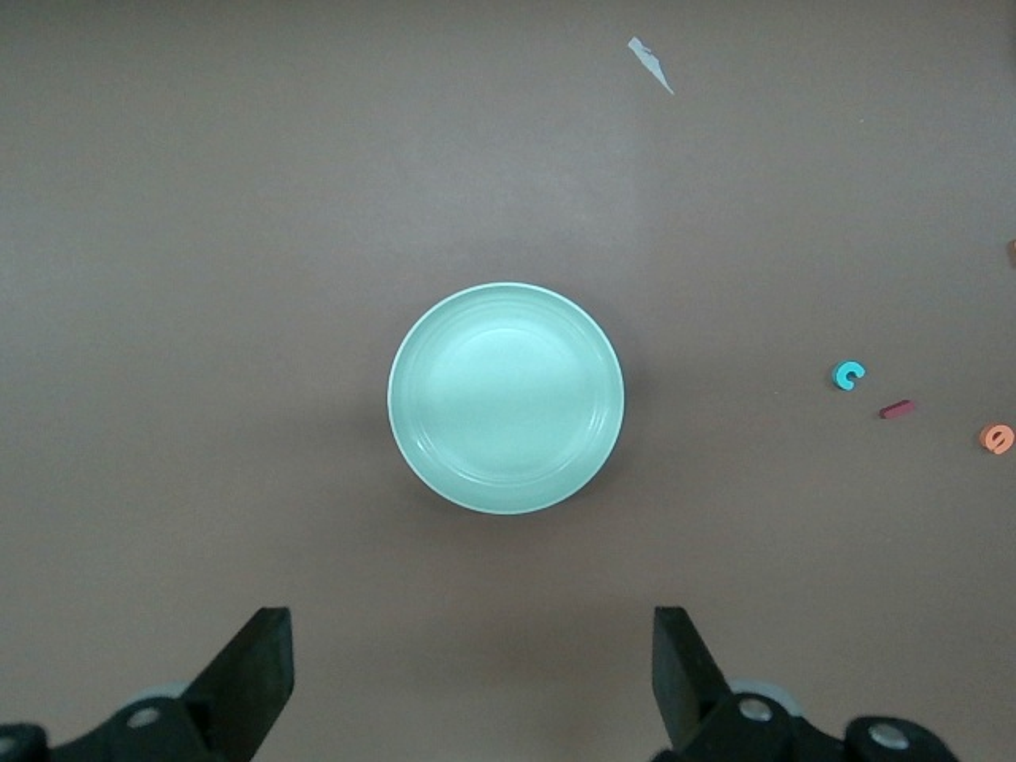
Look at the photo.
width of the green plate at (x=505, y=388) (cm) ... 19.8
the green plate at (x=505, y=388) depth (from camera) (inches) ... 21.2
